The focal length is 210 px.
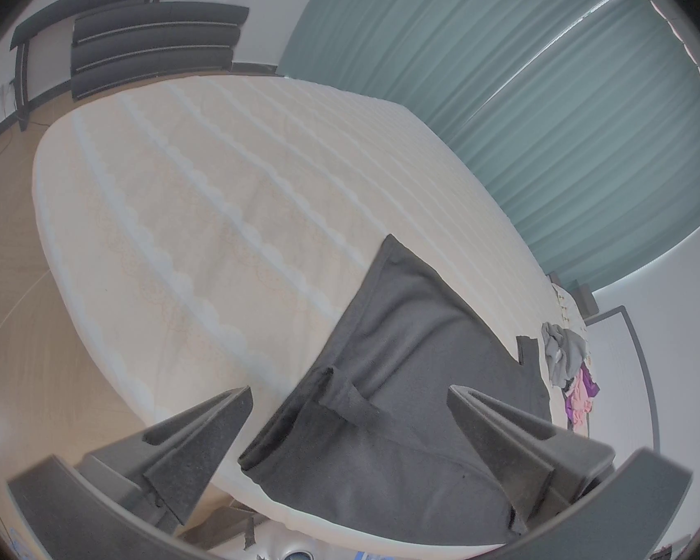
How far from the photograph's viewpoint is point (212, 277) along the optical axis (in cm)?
15.2

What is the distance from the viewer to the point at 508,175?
1.196 m

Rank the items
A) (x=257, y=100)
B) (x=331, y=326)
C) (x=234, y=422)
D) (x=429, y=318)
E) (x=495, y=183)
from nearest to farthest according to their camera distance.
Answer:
(x=234, y=422) < (x=331, y=326) < (x=429, y=318) < (x=257, y=100) < (x=495, y=183)

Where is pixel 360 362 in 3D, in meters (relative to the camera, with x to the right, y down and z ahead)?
(0.010, 0.075, 0.185)

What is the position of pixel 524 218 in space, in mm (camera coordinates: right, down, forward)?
(1303, -467, 1291)

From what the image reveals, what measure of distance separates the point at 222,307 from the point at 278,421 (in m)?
0.094

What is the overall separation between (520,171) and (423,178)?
1283 mm

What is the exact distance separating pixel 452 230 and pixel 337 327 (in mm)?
375

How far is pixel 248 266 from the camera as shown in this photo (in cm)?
17.3

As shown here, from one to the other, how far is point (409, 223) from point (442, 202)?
20.9 cm

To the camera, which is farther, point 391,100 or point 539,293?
point 391,100

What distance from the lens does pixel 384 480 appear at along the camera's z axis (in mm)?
139

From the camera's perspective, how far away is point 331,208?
261mm

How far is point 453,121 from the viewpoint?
118.8 cm

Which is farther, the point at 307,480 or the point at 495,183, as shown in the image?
the point at 495,183

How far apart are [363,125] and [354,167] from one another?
25.2cm

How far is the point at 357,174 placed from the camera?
332mm

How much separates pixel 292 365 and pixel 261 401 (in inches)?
1.42

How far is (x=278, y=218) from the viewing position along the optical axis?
0.695 ft

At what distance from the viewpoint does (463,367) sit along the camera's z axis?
25.3cm

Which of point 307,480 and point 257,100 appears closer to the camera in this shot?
point 307,480

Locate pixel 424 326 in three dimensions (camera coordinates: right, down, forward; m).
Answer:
(0.090, 0.056, 0.246)

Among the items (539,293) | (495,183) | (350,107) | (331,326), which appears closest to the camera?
(331,326)
